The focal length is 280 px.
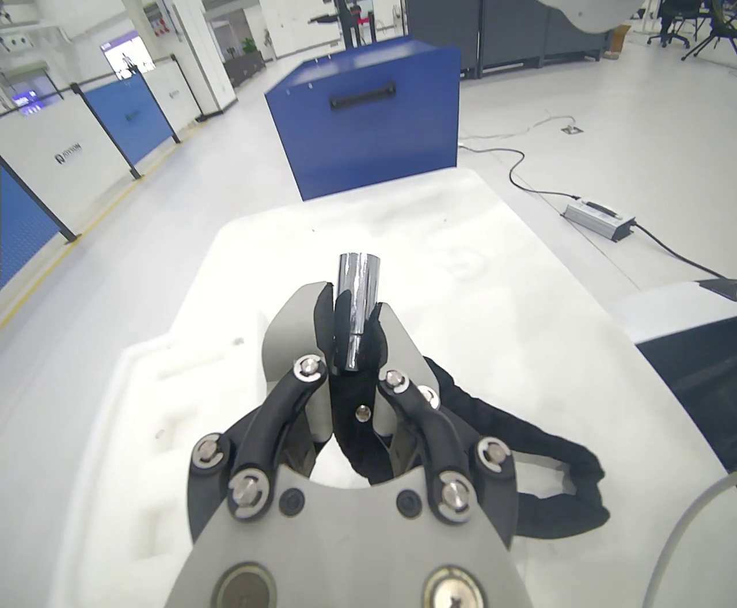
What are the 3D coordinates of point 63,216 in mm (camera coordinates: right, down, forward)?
(-2870, -913, 2525)

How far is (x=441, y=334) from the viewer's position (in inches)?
13.08

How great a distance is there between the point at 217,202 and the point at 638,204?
281.1 cm

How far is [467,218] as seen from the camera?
1.566 feet

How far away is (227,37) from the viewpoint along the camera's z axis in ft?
17.940

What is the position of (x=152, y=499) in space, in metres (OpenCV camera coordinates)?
(-0.189, 0.179, 0.244)

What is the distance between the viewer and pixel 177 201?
256.5 cm

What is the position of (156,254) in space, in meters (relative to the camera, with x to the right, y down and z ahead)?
(-1.413, -0.392, 1.932)

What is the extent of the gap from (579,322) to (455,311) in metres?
0.136

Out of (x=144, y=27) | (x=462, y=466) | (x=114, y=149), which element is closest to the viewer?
(x=462, y=466)

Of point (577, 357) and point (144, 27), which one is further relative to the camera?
point (144, 27)

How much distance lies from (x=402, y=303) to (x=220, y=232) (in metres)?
0.492

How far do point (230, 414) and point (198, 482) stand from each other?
0.808 ft

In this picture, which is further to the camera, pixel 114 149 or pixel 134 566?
pixel 114 149

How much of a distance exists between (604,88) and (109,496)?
4.088 metres

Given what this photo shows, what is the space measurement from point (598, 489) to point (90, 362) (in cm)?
190.1

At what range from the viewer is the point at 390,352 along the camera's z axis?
0.330ft

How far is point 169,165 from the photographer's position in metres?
3.521

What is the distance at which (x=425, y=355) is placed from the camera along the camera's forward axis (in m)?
0.319

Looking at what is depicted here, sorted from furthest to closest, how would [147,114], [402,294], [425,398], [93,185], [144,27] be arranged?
[144,27] > [147,114] > [93,185] > [402,294] > [425,398]

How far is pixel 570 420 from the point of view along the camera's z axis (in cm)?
24.0

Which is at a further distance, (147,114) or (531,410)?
(147,114)

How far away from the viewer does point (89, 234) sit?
2575 millimetres
